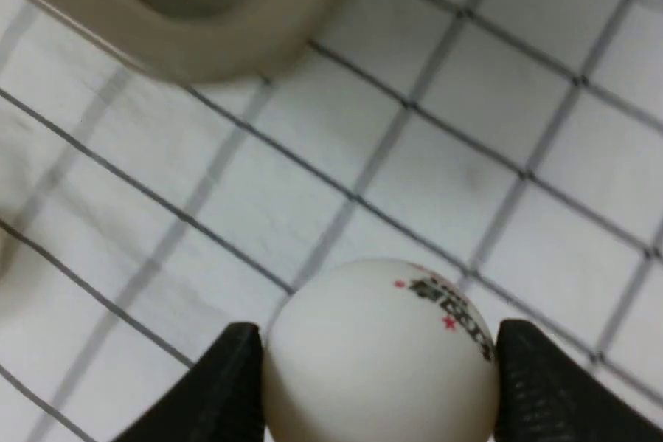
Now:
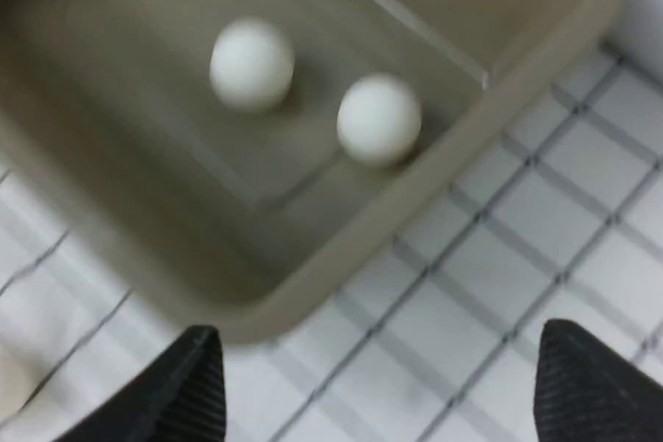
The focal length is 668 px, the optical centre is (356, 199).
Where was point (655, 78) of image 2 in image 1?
out of view
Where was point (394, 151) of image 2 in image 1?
out of view
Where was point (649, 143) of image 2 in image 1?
out of view
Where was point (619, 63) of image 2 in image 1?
out of view
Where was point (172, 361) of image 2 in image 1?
on the gripper
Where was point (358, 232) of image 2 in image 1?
out of view
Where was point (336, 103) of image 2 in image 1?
out of view
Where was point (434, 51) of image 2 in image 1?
out of view
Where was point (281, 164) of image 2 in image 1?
out of view
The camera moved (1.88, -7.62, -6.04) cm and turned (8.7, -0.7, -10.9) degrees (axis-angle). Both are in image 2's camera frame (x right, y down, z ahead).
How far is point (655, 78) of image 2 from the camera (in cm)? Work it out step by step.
In image 1: out of view, so can't triangulate
Estimated depth ≈ 37.7 cm
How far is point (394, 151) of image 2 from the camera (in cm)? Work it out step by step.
In image 1: out of view, so can't triangulate
Estimated depth ≈ 30.4 cm
